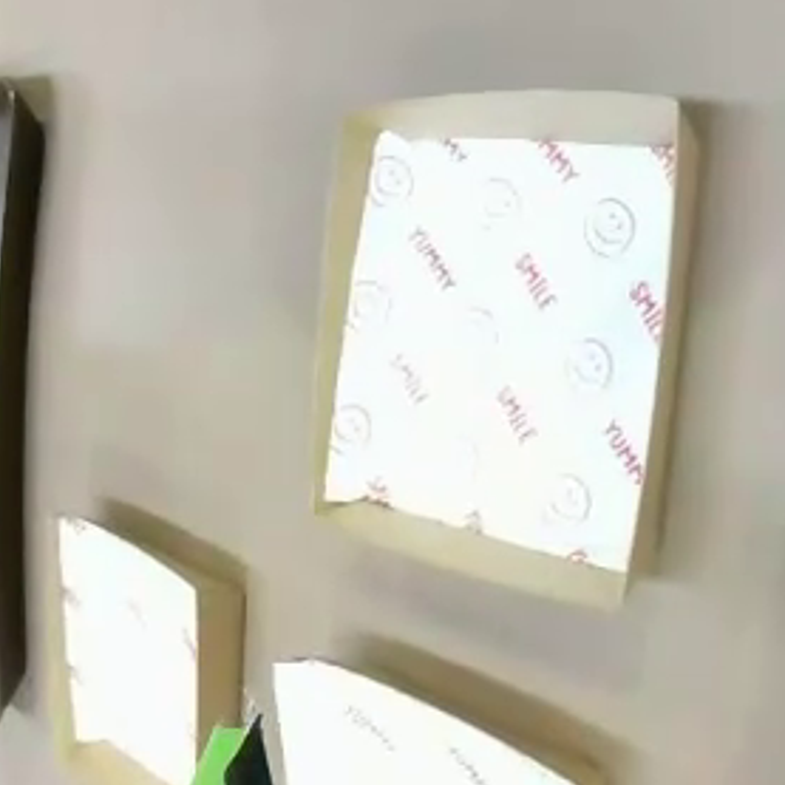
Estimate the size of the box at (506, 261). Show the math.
Actual size ≈ 15.4 cm
Edge pixels: (475, 573), (523, 93)
Size in pixels = √((523 - 475)² + (573 - 93)²) = 482 px
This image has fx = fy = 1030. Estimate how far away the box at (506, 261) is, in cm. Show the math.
Distance = focal length × actual size / size in pixels = 1030 × 15.4 / 482 = 32.9 cm
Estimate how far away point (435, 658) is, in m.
0.370
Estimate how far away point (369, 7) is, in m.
0.363
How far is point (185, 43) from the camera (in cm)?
43.1
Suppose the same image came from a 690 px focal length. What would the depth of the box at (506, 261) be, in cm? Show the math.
Distance = focal length × actual size / size in pixels = 690 × 15.4 / 482 = 22.0 cm
